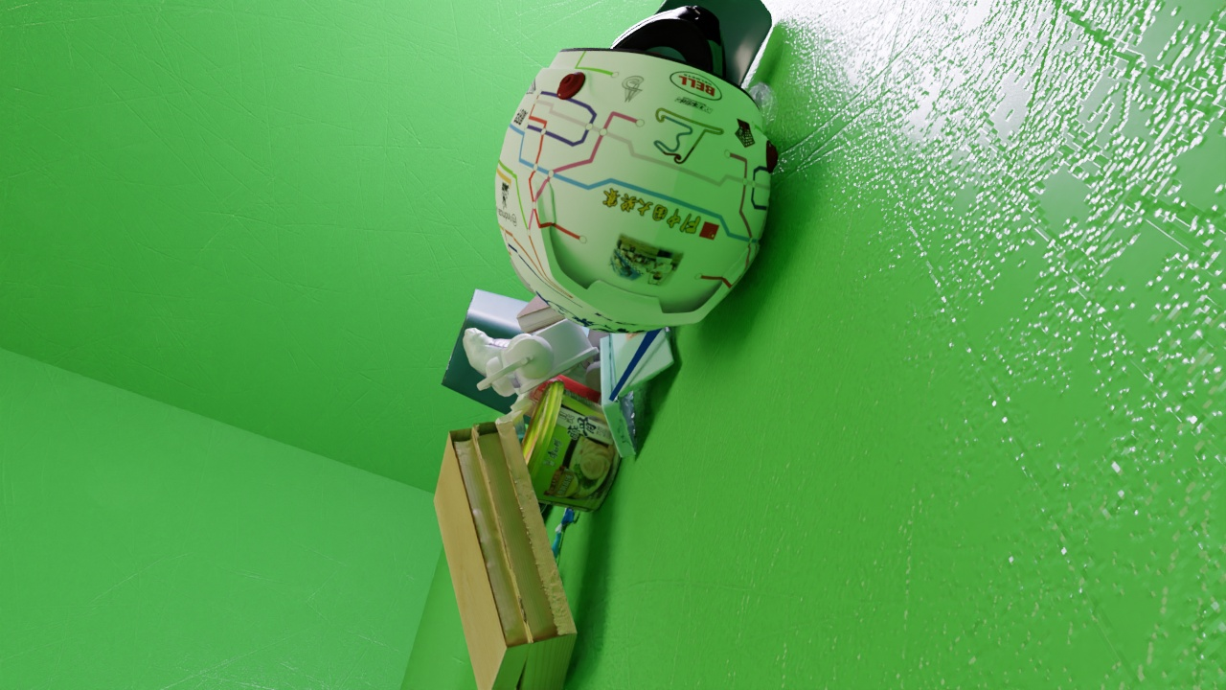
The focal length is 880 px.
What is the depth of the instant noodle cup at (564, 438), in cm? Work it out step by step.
Edges: (564, 382), (564, 507)
Real size ≈ 14.3 cm
Apparent size = 507 − 382 = 125 px
Depth = focal length × real size / apparent size = 880 × 14.3 / 125 = 100.7 cm
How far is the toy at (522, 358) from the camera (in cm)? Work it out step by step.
Edges: (467, 359), (598, 350)
Real size ≈ 18.1 cm
Apparent size = √((598 − 467)² + (359 − 350)²) = 131 px
Depth = focal length × real size / apparent size = 880 × 18.1 / 131 = 121.6 cm
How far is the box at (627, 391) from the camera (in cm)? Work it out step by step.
Edges: (630, 333), (632, 459)
Real size ≈ 13.7 cm
Apparent size = √((632 − 630)² + (459 − 333)²) = 126 px
Depth = focal length × real size / apparent size = 880 × 13.7 / 126 = 95.7 cm
